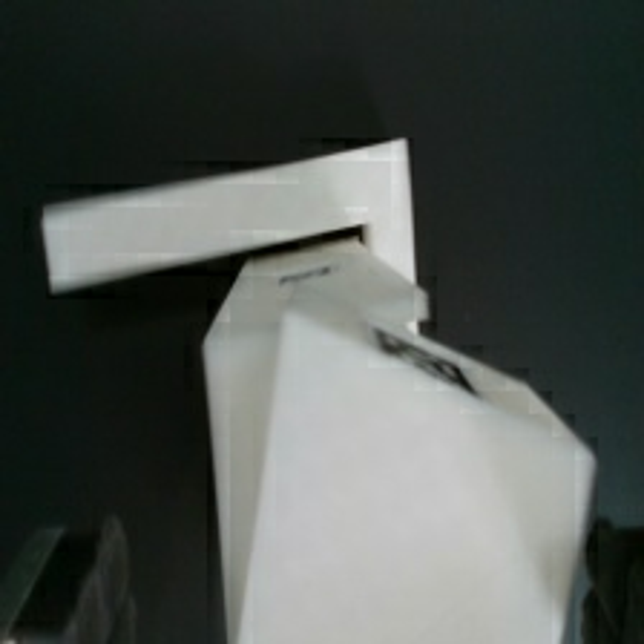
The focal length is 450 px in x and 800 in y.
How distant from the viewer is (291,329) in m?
0.08

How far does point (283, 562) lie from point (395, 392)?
0.03 m

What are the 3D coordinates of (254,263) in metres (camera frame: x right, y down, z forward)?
(-0.036, -0.015, 0.223)

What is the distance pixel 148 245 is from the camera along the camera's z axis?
211mm

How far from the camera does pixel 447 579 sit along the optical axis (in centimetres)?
8.7

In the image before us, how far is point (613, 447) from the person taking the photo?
27.3cm

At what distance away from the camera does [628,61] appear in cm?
25.3

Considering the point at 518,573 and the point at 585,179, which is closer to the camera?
the point at 518,573

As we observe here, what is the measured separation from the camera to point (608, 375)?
0.27 meters

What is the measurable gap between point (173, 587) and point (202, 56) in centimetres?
16.5

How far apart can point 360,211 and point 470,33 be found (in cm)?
8.7

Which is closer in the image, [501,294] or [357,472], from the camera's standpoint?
[357,472]

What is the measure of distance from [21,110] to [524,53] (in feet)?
0.86

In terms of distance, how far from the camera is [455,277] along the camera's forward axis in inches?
10.06

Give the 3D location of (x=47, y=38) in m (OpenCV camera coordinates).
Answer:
(-0.140, -0.078, 0.228)

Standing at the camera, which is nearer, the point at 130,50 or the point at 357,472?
the point at 357,472

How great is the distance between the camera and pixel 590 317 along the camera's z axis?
0.26 meters

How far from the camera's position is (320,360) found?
0.264 feet

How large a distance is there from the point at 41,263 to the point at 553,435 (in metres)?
0.24

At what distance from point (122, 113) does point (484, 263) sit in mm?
199

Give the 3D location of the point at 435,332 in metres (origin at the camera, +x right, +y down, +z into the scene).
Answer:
(0.062, 0.005, 0.257)
